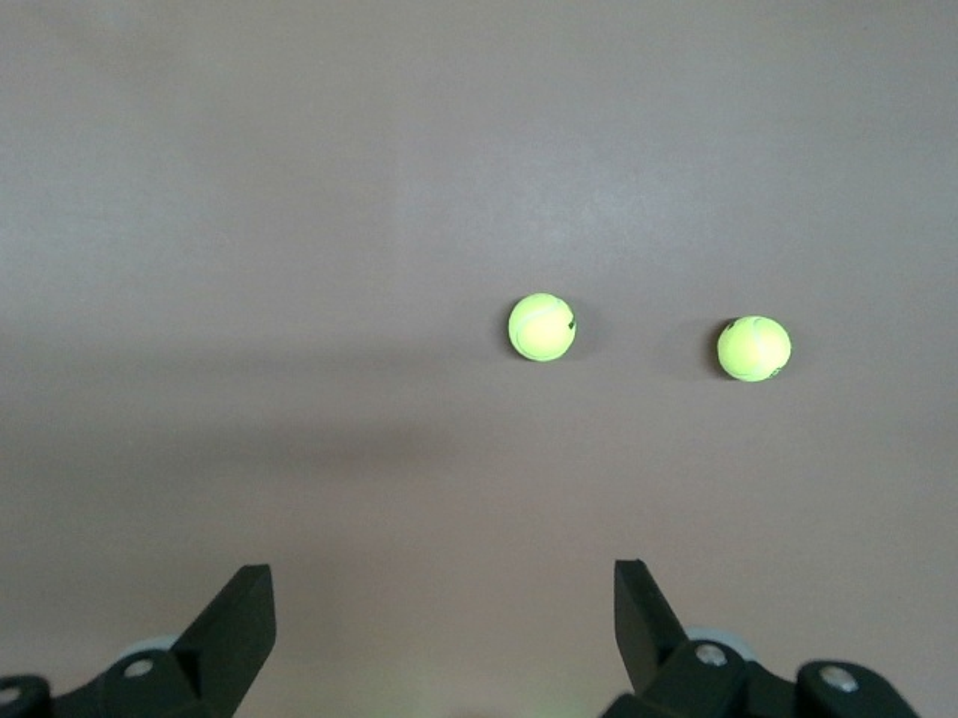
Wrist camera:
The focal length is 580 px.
Give your best guess for how wide the yellow-green tennis ball at (541, 320) is. (Unit: centimetres)
Answer: 6 cm
